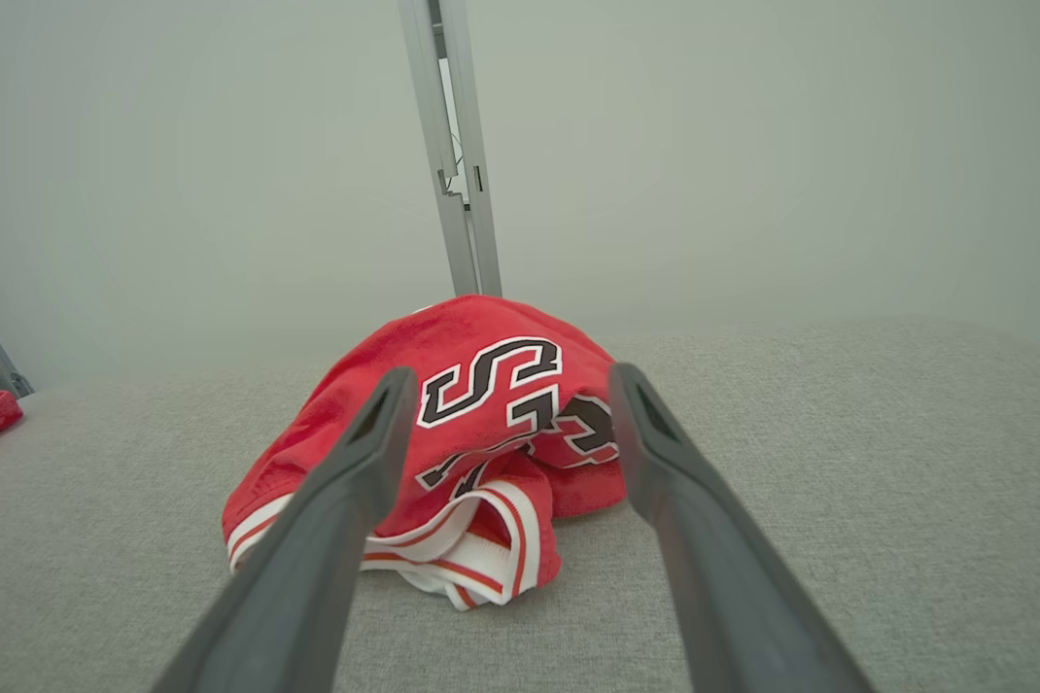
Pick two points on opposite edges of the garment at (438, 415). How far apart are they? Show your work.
Actual size ≈ 14.1 cm
Edges: (409, 581), (460, 297)
Apparent size = √((460 − 409)² + (581 − 297)²) = 289 px
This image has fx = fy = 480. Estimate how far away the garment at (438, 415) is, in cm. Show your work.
Distance from the camera = focal length × actual size ÷ apparent size = 480 × 14.1 ÷ 289 = 23.4 cm
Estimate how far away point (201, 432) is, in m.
0.388
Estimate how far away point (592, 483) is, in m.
0.240
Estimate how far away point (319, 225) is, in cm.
74.8
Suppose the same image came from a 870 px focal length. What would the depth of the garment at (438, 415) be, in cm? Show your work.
Distance from the camera = focal length × actual size ÷ apparent size = 870 × 14.1 ÷ 289 = 42.4 cm
